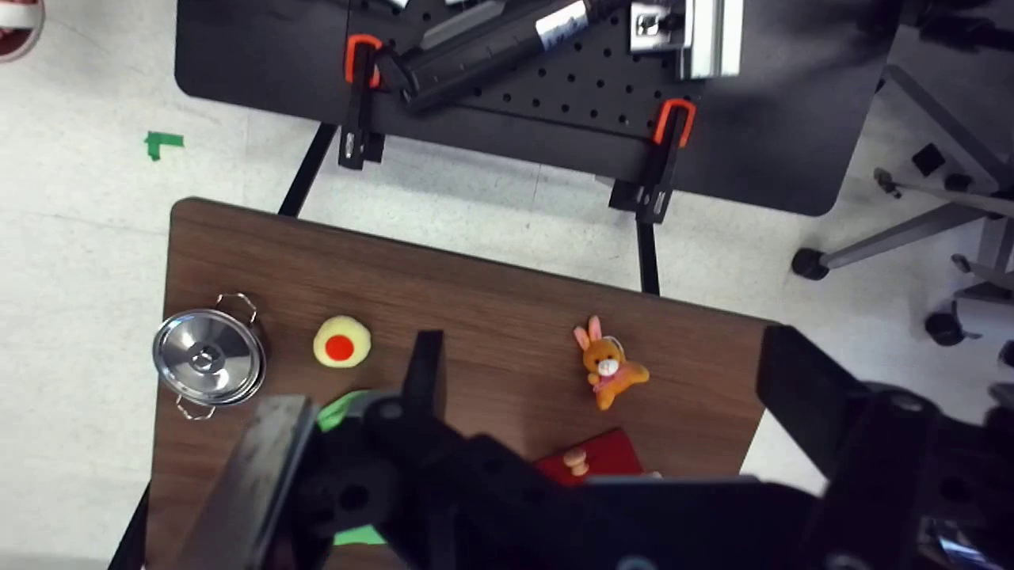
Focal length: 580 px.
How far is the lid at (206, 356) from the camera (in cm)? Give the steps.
Physical span ~ 9.9 cm
Endpoints: (153, 356), (264, 356)
Span in the image = 264 - 153 = 111 px
Depth = focal length * physical span / span in the image = 580 * 9.9 / 111 = 51.7 cm
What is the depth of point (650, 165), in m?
0.533
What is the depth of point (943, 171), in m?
1.216
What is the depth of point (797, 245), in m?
1.270
